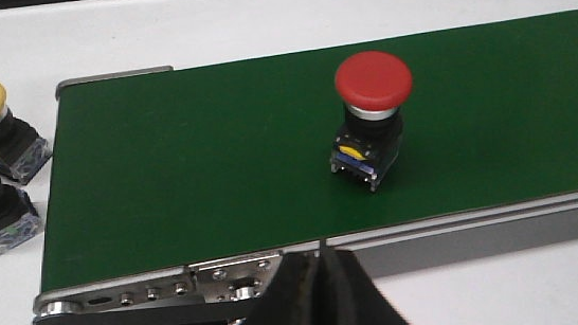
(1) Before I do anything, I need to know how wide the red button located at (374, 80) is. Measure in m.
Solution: Maybe 0.037 m.
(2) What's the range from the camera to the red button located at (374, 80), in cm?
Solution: Approximately 24.9 cm.
